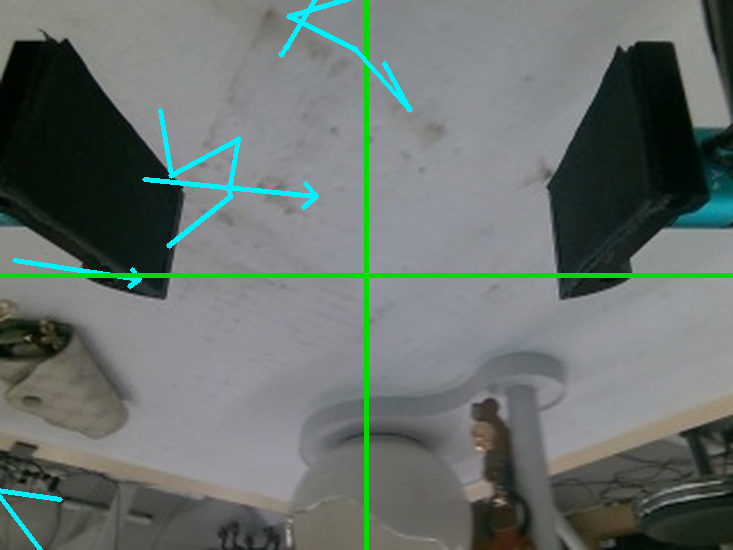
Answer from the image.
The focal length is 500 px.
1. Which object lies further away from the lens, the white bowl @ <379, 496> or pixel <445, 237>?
The white bowl @ <379, 496>.
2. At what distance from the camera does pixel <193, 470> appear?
20.8 inches.
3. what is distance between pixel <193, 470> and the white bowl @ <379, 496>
Around 11.1 inches, point to point.
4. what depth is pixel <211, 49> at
It's 7.0 inches away.
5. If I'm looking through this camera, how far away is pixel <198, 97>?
It's 7.6 inches away.
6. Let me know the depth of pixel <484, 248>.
Roughly 9.4 inches from the viewpoint.
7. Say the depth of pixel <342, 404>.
14.8 inches.
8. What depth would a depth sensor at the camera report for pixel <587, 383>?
Estimated at 12.9 inches.
